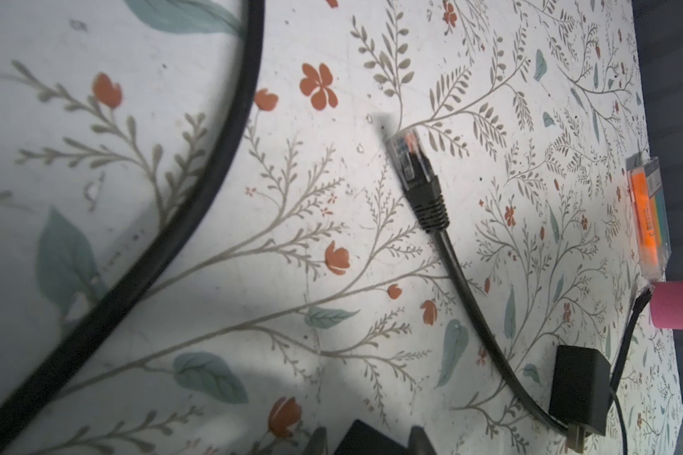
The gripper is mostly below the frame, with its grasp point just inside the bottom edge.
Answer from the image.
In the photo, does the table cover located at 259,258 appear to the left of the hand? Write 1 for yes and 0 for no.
1
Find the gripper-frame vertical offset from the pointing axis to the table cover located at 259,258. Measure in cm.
up by 4.5 cm
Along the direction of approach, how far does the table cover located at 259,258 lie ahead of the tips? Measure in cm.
~2.9 cm
